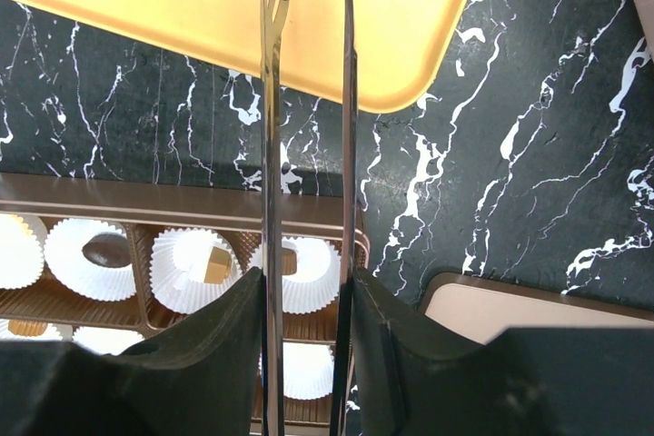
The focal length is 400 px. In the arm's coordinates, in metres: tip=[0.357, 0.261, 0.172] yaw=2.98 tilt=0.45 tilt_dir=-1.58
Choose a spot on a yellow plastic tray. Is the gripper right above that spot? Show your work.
Yellow plastic tray: pixel (208, 29)
Where the gripper would land: (321, 162)
Offset right in the image ≈ -0.072 m
Offset up in the image ≈ 0.088 m
Image right, in the arm's axes = (cos(yaw), sin(yaw)) = (cos(2.98), sin(2.98)) = (-0.987, 0.161)
Image up, in the arm's axes = (-sin(yaw), cos(yaw)) = (-0.161, -0.987)
Move = offset right * image right + offset up * image up = -0.072 * (-0.987, 0.161) + 0.088 * (-0.161, -0.987) = (0.057, -0.098) m
Goal = tip + move = (0.357, 0.261) + (0.057, -0.098) = (0.414, 0.163) m
Distance to move = sqrt(0.057^2 + (-0.098)^2) = 0.113 m
Lined up (within 0.02 m)? 0.113 >= 0.02, so no
